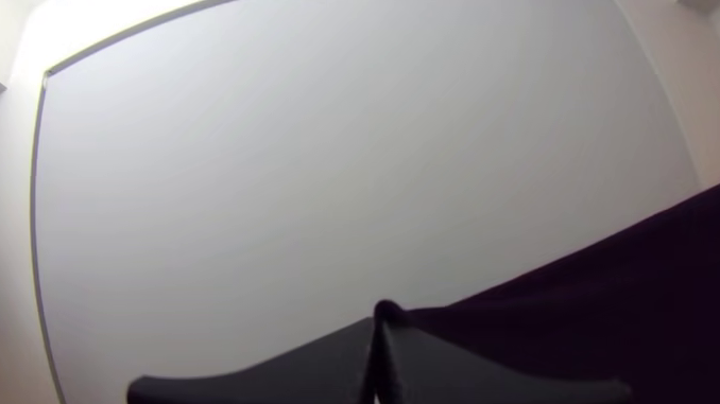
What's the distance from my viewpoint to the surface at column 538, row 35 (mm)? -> Around 852 mm
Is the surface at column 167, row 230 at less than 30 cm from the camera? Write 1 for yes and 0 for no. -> 0
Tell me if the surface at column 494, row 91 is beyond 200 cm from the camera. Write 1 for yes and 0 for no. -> 0
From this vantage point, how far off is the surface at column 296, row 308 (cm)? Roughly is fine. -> Around 65 cm
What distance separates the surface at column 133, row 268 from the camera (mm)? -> Around 653 mm
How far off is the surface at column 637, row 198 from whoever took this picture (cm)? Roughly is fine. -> Around 75 cm
